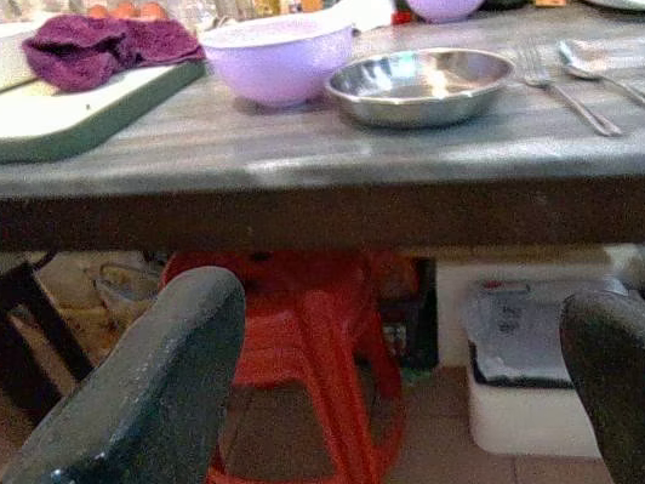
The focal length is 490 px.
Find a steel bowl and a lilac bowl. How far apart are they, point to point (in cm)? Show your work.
Steel bowl: at (474, 75), depth: about 43.8 cm
Lilac bowl: at (278, 61), depth: about 41.0 cm
Gap across the image: about 16.9 cm
Depth gap = 43.8 - 41.0 = 2.8 cm
Distance = sqrt(gap across the image^2 + depth gap^2) = sqrt(16.9^2 + 2.8^2) = 17.1 cm
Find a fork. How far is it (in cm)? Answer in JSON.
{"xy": [536, 77], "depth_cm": 47.9}
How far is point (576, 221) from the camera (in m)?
0.351
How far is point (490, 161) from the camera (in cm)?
34.4
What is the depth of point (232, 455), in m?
0.997
